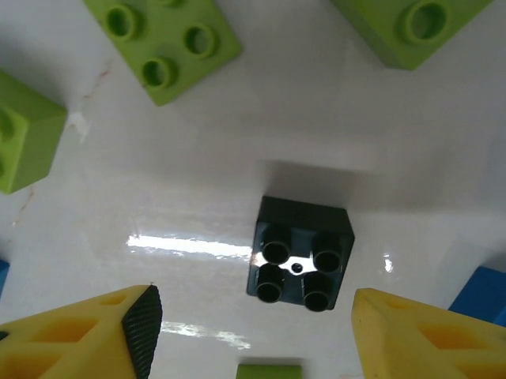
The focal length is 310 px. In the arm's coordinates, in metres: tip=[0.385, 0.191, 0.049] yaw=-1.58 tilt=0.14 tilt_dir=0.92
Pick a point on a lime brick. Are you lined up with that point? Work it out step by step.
Lime brick: at (32, 121)
Going straight down, the gripper lands at: (259, 279)
Error right in the image ≈ -0.073 m
Error up in the image ≈ 0.050 m
Image right, in the arm's axes = (cos(yaw), sin(yaw)) = (cos(-1.58), sin(-1.58)) = (-0.009, -1.000)
Image up, in the arm's axes = (-sin(yaw), cos(yaw)) = (1.000, -0.009)
Move = error right × image right + error up × image up = -0.073 × (-0.009, -1.000) + 0.050 × (1.000, -0.009) = (0.051, 0.073) m
New position = tip + move = (0.385, 0.191) + (0.051, 0.073) = (0.436, 0.264) m
Distance to move = √(0.051² + 0.073²) = 0.089 m
Lined up (within 0.02 m)? 0.089 ≥ 0.02, so no
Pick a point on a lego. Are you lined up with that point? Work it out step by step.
Lego: at (172, 43)
Going straight down, the gripper lands at: (259, 279)
Error right in the image ≈ -0.027 m
Error up in the image ≈ 0.073 m
Image right, in the arm's axes = (cos(yaw), sin(yaw)) = (cos(-1.58), sin(-1.58)) = (-0.009, -1.000)
Image up, in the arm's axes = (-sin(yaw), cos(yaw)) = (1.000, -0.009)
Move = error right × image right + error up × image up = -0.027 × (-0.009, -1.000) + 0.073 × (1.000, -0.009) = (0.073, 0.026) m
New position = tip + move = (0.385, 0.191) + (0.073, 0.026) = (0.458, 0.217) m
Distance to move = √(0.073² + 0.026²) = 0.077 m
Lined up (within 0.02 m)? 0.077 ≥ 0.02, so no
